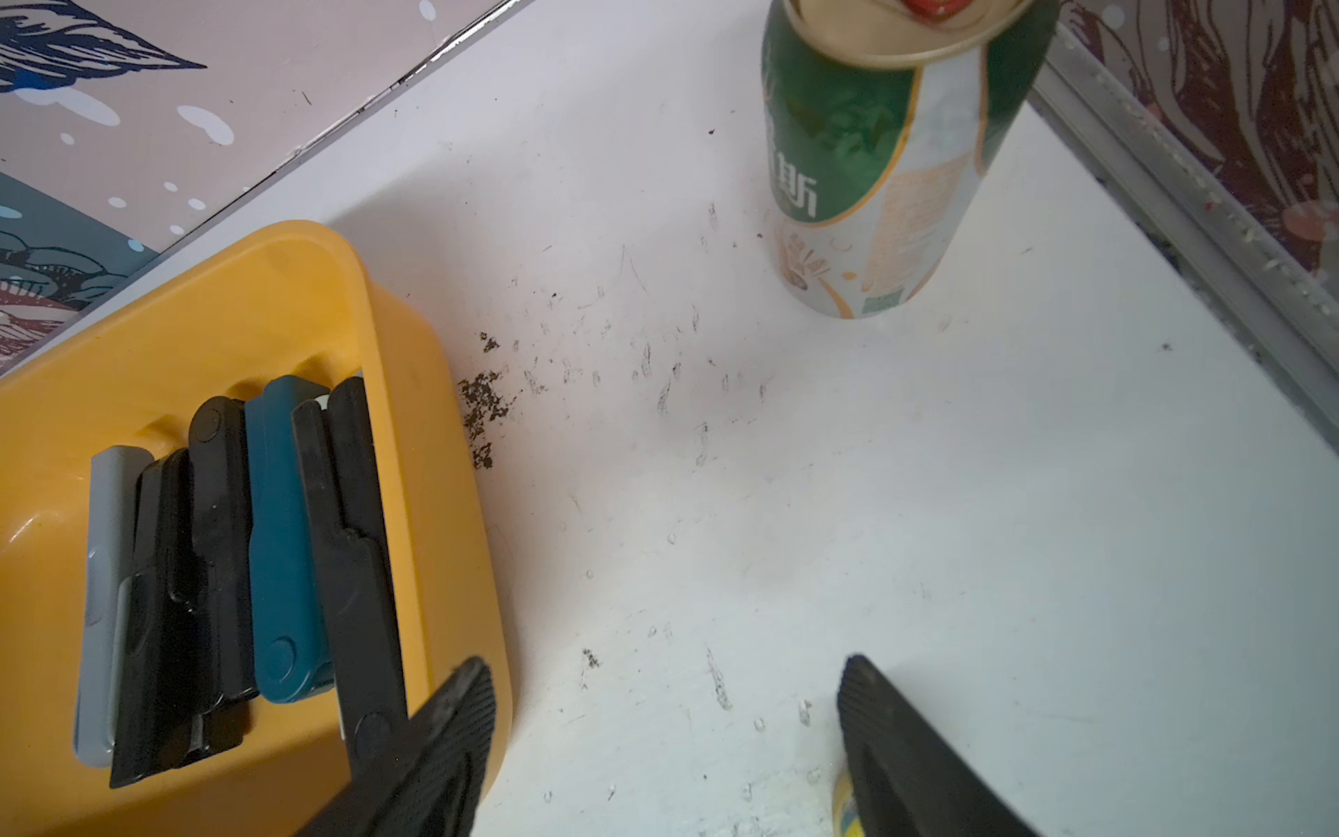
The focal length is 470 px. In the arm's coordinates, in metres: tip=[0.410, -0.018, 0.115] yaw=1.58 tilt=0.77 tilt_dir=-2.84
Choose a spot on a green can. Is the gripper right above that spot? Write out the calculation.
Green can: pixel (877, 166)
Where the gripper would land: (739, 617)
Error right in the picture: about 0.051 m
Error up in the picture: about 0.108 m
Picture right, in the arm's axes = (cos(yaw), sin(yaw)) = (cos(1.58), sin(1.58)) = (-0.009, 1.000)
Picture up, in the arm's axes = (-sin(yaw), cos(yaw)) = (-1.000, -0.009)
Move = error right * picture right + error up * picture up = 0.051 * (-0.009, 1.000) + 0.108 * (-1.000, -0.009) = (-0.108, 0.050) m
Goal = tip + move = (0.410, -0.018) + (-0.108, 0.050) = (0.302, 0.032) m
Length of the move = sqrt((-0.108)^2 + 0.050^2) = 0.119 m
Lined up (within 0.02 m)? 0.119 >= 0.02, so no
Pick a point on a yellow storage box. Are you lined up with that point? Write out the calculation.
Yellow storage box: pixel (217, 311)
Where the gripper would land: (739, 617)
Error right in the picture: about -0.224 m
Error up in the picture: about 0.121 m
Picture right, in the arm's axes = (cos(yaw), sin(yaw)) = (cos(1.58), sin(1.58)) = (-0.009, 1.000)
Picture up, in the arm's axes = (-sin(yaw), cos(yaw)) = (-1.000, -0.009)
Move = error right * picture right + error up * picture up = -0.224 * (-0.009, 1.000) + 0.121 * (-1.000, -0.009) = (-0.119, -0.225) m
Goal = tip + move = (0.410, -0.018) + (-0.119, -0.225) = (0.291, -0.243) m
Length of the move = sqrt((-0.119)^2 + (-0.225)^2) = 0.255 m
Lined up (within 0.02 m)? 0.255 >= 0.02, so no
